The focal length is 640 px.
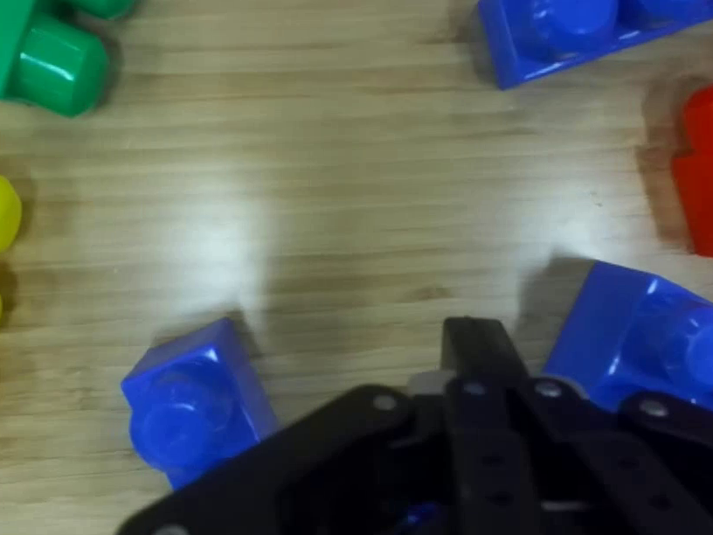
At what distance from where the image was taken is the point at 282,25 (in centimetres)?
21.8

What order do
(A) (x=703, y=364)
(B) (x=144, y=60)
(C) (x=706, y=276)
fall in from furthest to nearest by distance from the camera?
(C) (x=706, y=276)
(B) (x=144, y=60)
(A) (x=703, y=364)

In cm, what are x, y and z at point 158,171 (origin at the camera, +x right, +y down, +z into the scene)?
(-6.7, -3.2, 22.0)

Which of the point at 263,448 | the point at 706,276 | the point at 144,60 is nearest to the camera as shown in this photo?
the point at 263,448

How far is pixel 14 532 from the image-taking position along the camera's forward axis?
231 millimetres

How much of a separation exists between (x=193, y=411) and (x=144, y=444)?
0.02 metres

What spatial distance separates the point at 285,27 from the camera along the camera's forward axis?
0.714 ft

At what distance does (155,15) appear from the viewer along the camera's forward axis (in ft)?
0.70

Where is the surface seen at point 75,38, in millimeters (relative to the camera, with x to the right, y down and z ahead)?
(-82, -67, 192)

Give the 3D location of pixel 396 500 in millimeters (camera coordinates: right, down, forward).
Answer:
(8, 45, 122)

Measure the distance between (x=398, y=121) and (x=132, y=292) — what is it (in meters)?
0.11

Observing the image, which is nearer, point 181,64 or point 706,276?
point 181,64

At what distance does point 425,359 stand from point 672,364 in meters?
0.08

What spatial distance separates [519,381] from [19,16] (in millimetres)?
167

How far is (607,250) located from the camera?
236 mm

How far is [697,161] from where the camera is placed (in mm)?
215

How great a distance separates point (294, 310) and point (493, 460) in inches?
5.53

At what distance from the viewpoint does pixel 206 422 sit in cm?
17.4

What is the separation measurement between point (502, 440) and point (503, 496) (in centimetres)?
1.4

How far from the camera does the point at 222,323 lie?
216mm

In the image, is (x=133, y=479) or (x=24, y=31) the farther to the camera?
(x=133, y=479)

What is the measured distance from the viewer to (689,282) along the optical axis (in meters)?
0.24

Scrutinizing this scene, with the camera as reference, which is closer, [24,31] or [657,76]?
[24,31]
